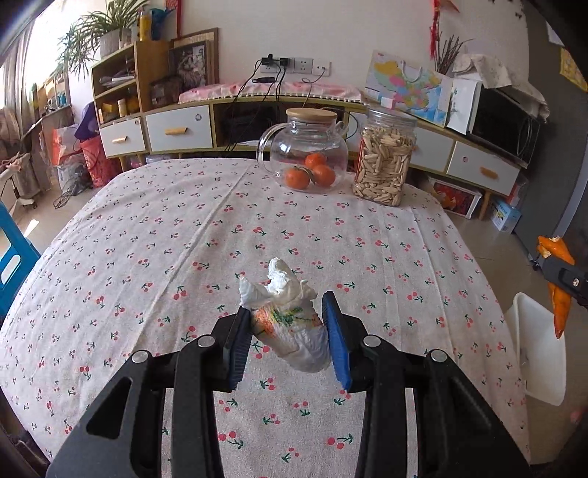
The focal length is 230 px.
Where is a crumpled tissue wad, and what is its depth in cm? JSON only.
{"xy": [290, 324], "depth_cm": 9.0}
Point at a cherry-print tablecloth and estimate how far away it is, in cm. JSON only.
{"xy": [146, 257], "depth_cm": 23.9}
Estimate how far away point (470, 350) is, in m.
0.16
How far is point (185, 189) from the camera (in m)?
0.36
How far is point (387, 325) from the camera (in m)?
0.19
